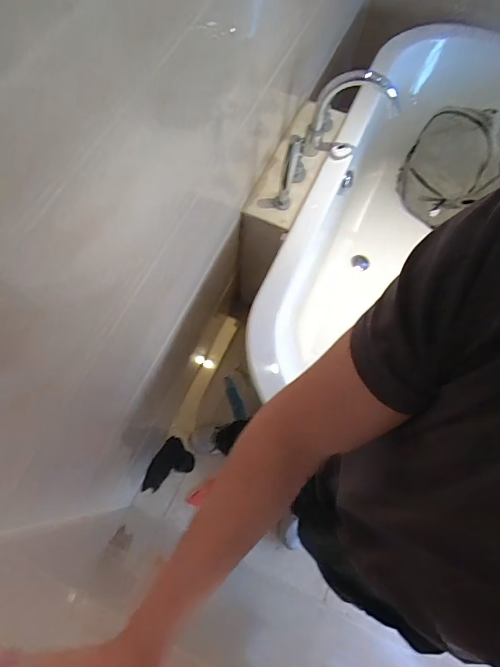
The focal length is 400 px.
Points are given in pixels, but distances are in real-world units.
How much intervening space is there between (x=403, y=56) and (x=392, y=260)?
2.151 feet

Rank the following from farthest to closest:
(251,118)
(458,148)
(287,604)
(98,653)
(458,148)
(287,604)
(251,118)
(98,653)

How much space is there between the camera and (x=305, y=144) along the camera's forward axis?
44.07 inches

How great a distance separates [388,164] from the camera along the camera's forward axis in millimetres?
1590

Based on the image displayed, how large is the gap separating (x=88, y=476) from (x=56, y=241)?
859mm

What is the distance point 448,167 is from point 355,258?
432 mm

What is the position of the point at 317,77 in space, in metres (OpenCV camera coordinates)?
(0.243, -0.918, 1.418)

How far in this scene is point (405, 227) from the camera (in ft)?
4.875

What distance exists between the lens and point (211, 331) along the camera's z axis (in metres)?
1.622

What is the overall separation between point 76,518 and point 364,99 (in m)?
1.540

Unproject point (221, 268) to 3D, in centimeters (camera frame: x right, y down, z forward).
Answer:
(-9.6, -22.0, 133.4)

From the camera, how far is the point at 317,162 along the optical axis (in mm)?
1127

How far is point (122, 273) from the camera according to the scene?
792 millimetres

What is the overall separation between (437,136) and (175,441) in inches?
53.49

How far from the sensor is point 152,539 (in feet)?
4.069

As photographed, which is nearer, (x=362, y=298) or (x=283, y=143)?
(x=283, y=143)

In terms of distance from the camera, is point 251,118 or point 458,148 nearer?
point 251,118

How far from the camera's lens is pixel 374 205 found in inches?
57.44

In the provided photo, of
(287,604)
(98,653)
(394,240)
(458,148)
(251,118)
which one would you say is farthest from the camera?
(394,240)

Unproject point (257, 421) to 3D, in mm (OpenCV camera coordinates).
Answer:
(8, 84, 380)

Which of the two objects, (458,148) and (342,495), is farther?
(458,148)

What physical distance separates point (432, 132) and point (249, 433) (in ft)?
4.452

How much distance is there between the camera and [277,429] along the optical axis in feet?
1.203
